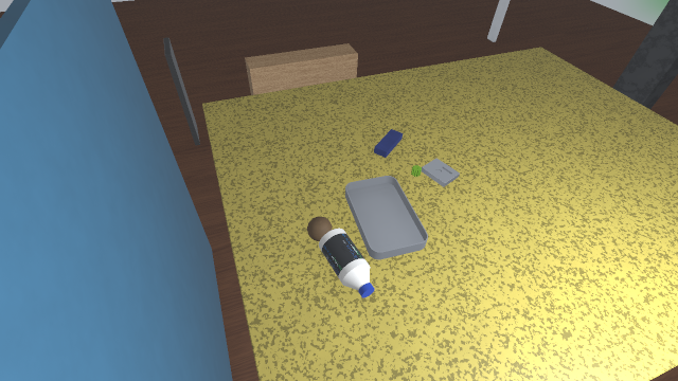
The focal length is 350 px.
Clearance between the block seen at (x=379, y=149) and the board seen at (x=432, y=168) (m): 0.108
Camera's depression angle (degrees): 46
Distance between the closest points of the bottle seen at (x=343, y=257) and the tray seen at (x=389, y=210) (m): 0.031
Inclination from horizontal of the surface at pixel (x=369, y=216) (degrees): 0
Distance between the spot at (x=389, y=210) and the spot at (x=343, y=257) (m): 0.226
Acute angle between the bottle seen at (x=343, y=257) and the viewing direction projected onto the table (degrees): 31
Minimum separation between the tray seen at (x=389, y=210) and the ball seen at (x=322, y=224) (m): 0.066
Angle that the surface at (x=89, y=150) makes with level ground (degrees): 90
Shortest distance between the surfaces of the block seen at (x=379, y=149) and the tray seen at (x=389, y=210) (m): 0.105
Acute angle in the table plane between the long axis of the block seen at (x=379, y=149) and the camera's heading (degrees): 31
